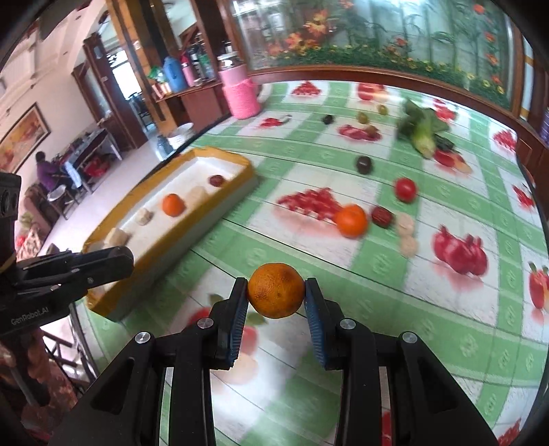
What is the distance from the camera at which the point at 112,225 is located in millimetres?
309

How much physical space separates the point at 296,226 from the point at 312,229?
1.9 cm

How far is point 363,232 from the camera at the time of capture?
0.711 ft

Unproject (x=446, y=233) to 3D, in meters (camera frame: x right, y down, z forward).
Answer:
(0.206, 0.005, 0.188)

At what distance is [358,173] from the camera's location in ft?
0.905

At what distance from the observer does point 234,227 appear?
0.263 m

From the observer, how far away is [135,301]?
0.213 metres

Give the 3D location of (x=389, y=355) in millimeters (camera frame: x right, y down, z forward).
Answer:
(45, 49, 61)

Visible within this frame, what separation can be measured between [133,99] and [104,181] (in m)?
1.901

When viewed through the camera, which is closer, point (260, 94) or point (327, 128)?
point (327, 128)

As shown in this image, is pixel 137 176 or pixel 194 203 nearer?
pixel 194 203

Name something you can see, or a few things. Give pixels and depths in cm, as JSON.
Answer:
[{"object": "pink knit-covered jar", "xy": [240, 91], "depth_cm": 42.8}, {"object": "tray", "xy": [192, 219], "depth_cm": 23.3}, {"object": "green checked tablecloth", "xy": [400, 312], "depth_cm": 15.6}, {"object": "tomato", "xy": [405, 188], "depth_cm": 21.4}, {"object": "dark fruit", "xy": [363, 164], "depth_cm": 26.1}]

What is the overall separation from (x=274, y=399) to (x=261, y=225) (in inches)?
7.55

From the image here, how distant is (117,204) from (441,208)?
509 mm

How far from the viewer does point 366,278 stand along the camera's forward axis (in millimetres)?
187

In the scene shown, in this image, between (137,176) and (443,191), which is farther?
(137,176)

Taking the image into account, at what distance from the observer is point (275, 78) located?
1.110 m

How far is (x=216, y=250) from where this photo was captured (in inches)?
9.67
